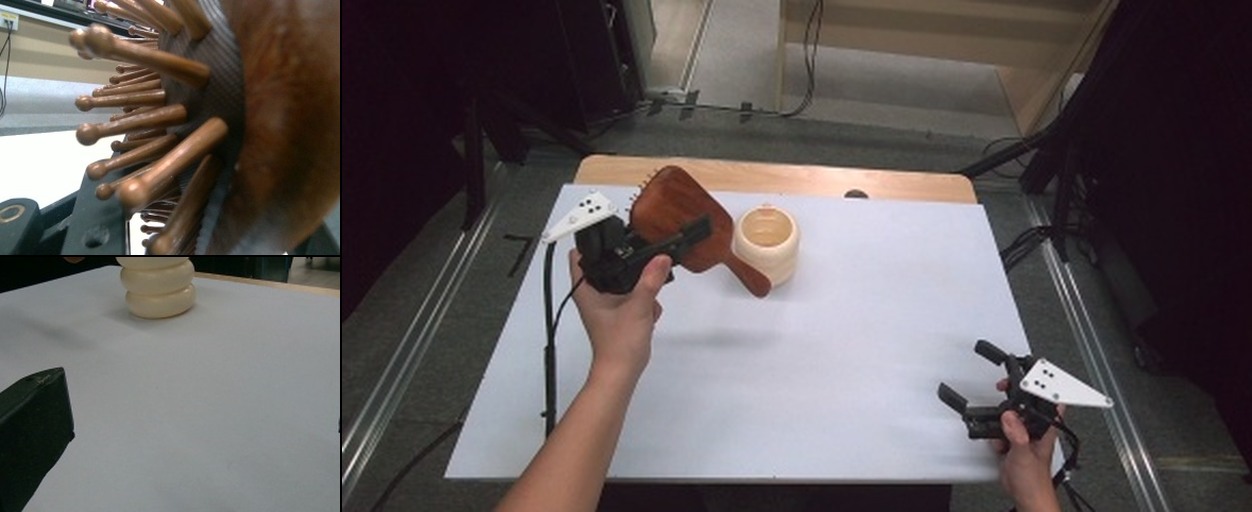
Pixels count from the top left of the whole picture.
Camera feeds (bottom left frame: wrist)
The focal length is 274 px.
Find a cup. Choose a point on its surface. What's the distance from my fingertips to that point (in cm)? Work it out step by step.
Where the fingertips would meet: pixel (208, 397), depth ≈ 11.2 cm
Cup: pixel (156, 272), depth ≈ 34.2 cm
Ahead = object depth − fingertip depth = 34.2 − 11.2 = 23.0 cm
Right of the fingertips ≈ -4.7 cm
Down from the fingertips ≈ -14.3 cm
Distance = √(ahead² + right² + down²) = √(23.0² + (-4.7)² + (-14.3)²) = 27.5 cm
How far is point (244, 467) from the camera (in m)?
0.164
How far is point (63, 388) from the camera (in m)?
0.086
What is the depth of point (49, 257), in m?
0.725
